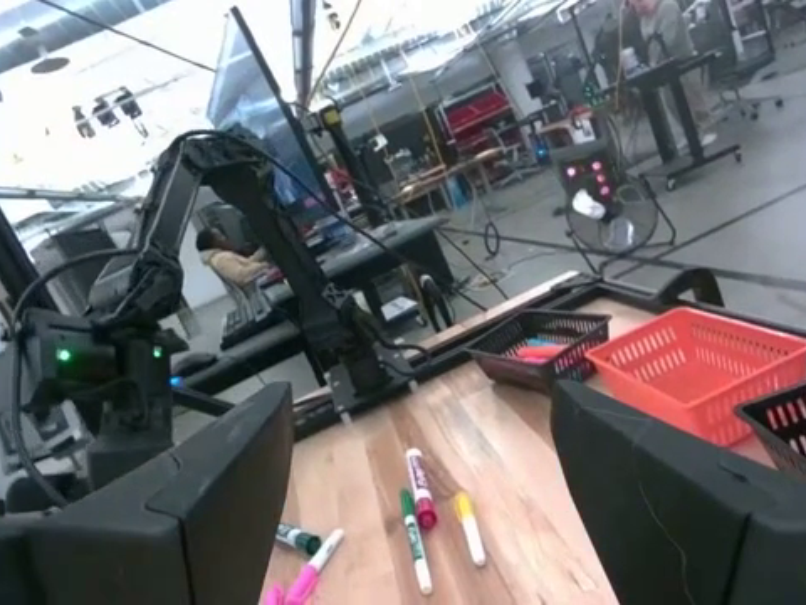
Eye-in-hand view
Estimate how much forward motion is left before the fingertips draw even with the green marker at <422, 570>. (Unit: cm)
23.0 cm
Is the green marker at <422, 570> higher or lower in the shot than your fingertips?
lower
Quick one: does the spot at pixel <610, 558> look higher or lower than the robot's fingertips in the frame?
lower
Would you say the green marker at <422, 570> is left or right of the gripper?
right
